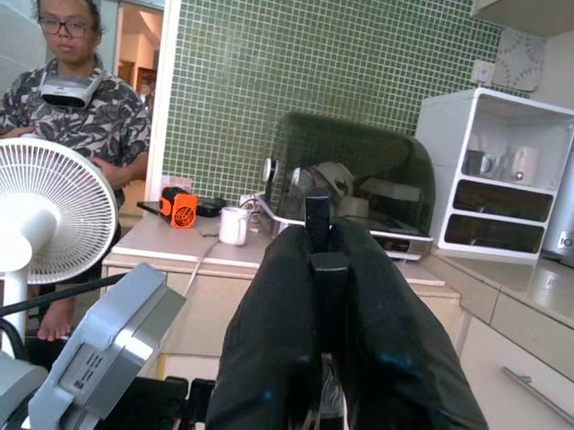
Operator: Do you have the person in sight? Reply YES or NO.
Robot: YES
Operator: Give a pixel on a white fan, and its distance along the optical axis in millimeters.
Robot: 44,215, 750 mm
